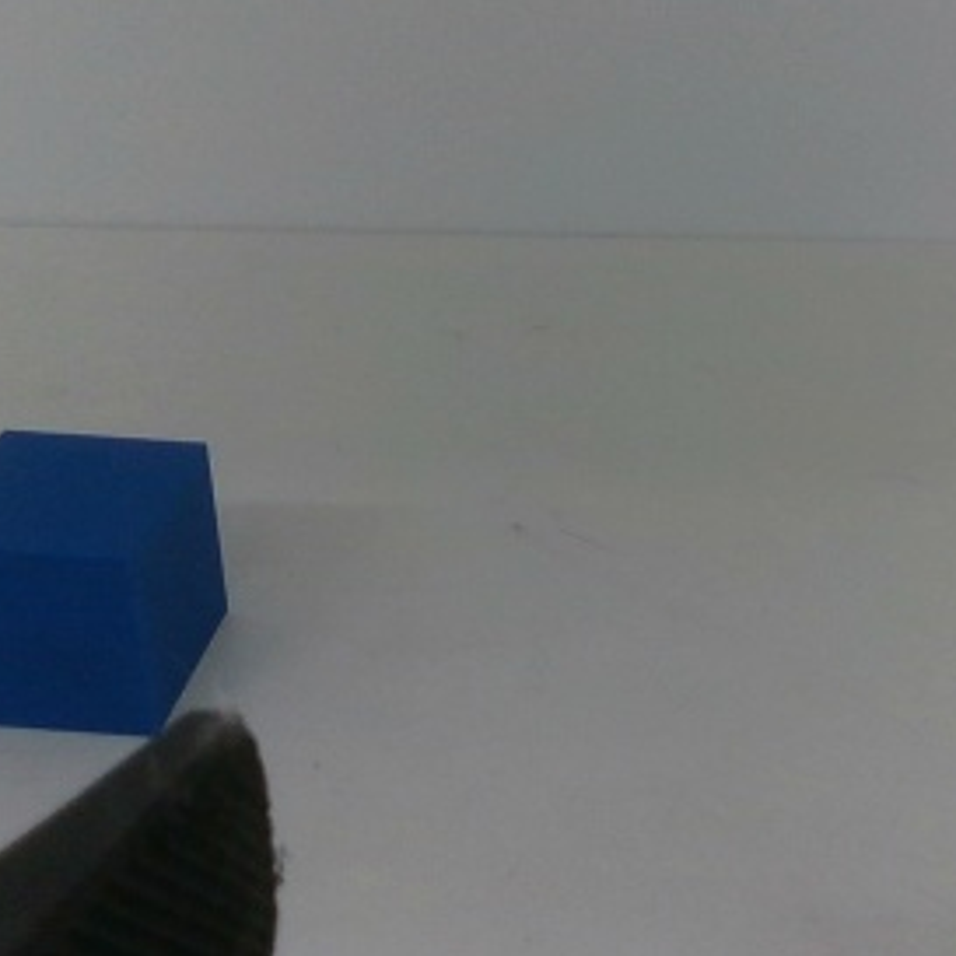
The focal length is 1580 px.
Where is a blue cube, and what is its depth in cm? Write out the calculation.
Pixel: (61, 551)
Edges: (54, 725), (74, 435)
Apparent size = √((74 - 54)² + (725 - 435)²) = 291 px
Physical size ≈ 7.0 cm
Depth = focal length · physical size / apparent size = 1580 · 7.0 / 291 = 38.0 cm
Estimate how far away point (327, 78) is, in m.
0.617
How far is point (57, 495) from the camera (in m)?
0.370
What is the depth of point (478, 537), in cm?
44.8
